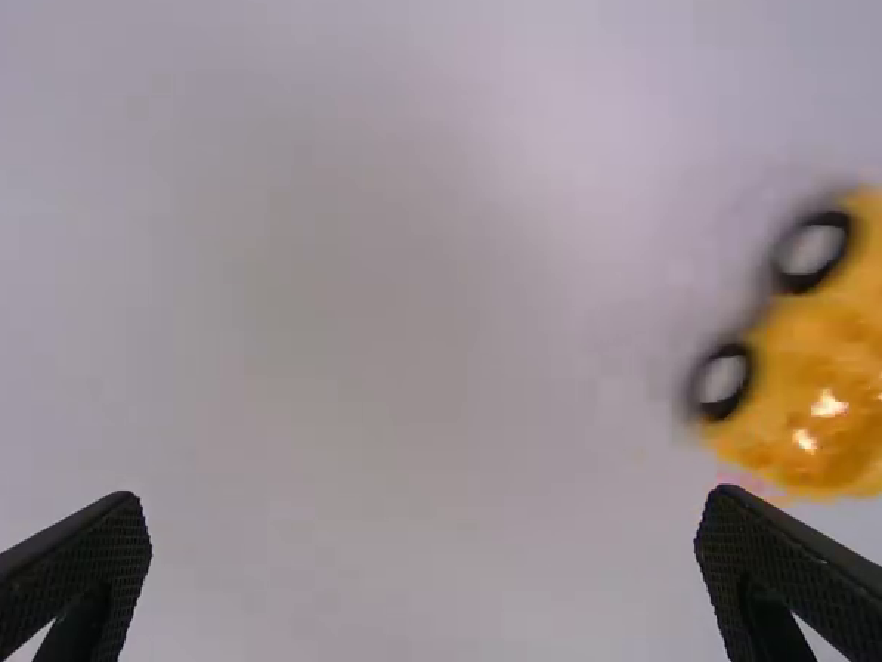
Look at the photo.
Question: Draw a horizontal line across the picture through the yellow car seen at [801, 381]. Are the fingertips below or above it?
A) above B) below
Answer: B

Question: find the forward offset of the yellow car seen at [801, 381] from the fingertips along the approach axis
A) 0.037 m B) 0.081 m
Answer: B

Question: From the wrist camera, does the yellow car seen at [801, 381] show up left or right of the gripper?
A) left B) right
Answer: B

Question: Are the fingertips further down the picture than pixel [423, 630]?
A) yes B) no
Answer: B

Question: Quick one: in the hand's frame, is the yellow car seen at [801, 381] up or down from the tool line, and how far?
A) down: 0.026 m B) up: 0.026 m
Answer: A

